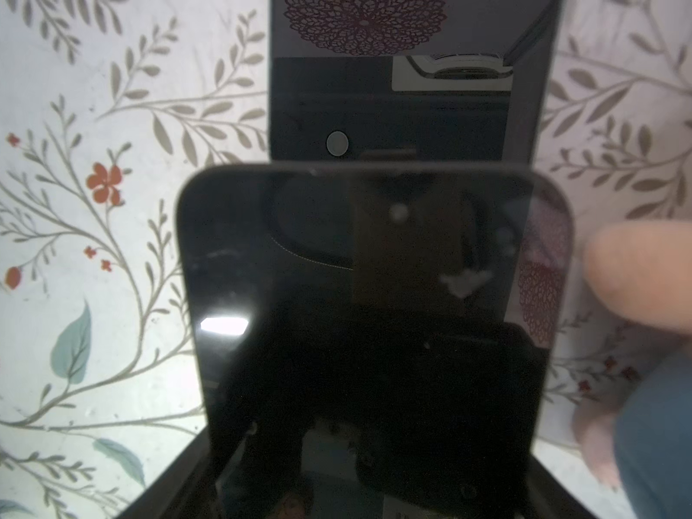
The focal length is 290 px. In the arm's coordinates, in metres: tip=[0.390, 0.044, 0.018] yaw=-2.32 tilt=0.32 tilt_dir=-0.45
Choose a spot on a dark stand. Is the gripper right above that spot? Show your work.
Dark stand: pixel (404, 103)
Going straight down, the gripper lands at: (356, 404)
Error right in the picture: about 0.013 m
Error up in the picture: about 0.089 m
Picture right, in the arm's axes = (cos(yaw), sin(yaw)) = (cos(-2.32), sin(-2.32)) = (-0.681, -0.732)
Picture up, in the arm's axes = (-sin(yaw), cos(yaw)) = (0.732, -0.681)
Move = error right * picture right + error up * picture up = 0.013 * (-0.681, -0.732) + 0.089 * (0.732, -0.681) = (0.056, -0.070) m
New position = tip + move = (0.390, 0.044) + (0.056, -0.070) = (0.446, -0.026) m
Length of the move = sqrt(0.056^2 + (-0.070)^2) = 0.090 m
Lined up (within 0.02 m)? 0.090 >= 0.02, so no
